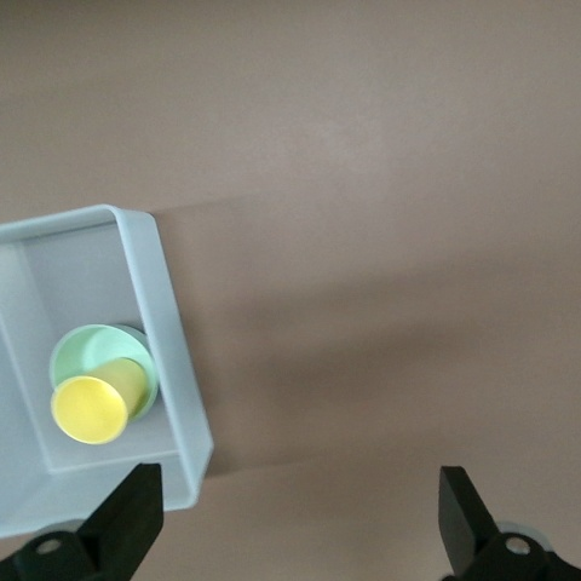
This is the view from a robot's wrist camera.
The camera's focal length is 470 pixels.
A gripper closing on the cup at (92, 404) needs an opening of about 9.8 centimeters.
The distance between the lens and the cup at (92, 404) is 47.0 centimeters.
